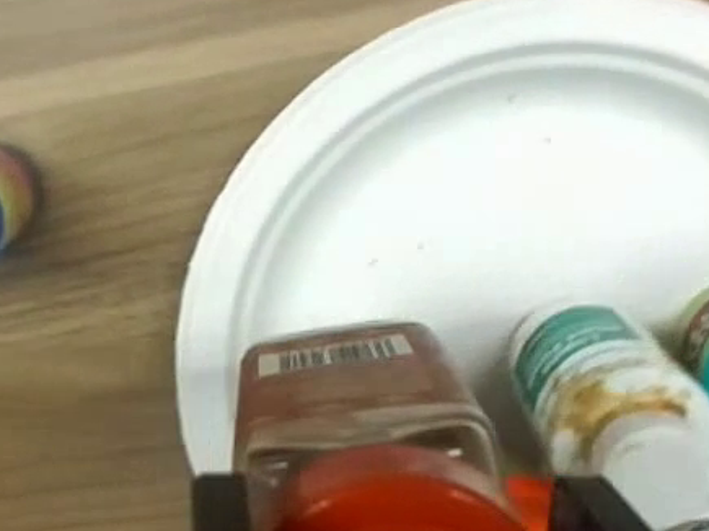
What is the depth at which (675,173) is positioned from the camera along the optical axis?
1.218 ft

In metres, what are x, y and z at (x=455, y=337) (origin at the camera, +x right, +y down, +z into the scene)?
(0.031, 0.023, 0.380)

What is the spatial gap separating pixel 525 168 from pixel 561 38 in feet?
0.14

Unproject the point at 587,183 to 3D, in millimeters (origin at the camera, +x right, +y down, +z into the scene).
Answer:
(68, -23, 372)

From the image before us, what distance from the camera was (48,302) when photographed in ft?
1.23

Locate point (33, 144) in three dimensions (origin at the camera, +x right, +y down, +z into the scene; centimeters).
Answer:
(-9.9, -3.7, 36.3)

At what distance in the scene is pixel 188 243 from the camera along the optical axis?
0.37 meters

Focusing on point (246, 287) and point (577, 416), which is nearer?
point (577, 416)

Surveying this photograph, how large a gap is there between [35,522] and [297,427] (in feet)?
0.76

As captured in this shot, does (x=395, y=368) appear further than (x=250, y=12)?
No

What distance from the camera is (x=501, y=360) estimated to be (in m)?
0.38

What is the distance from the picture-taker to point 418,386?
8.07 inches

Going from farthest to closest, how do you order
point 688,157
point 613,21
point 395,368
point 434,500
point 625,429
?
point 688,157
point 613,21
point 625,429
point 395,368
point 434,500

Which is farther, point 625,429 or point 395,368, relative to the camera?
point 625,429

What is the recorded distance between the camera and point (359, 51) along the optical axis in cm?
34.6

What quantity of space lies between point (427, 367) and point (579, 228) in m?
0.17

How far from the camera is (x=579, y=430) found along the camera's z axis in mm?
305

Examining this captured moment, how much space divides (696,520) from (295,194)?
14.1 cm

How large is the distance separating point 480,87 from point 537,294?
2.64 inches

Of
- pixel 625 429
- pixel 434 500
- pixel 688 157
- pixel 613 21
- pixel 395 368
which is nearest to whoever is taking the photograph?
pixel 434 500

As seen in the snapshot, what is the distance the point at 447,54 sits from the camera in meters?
0.34

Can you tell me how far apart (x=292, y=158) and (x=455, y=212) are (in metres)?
0.06

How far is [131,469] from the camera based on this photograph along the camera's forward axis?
1.270 ft
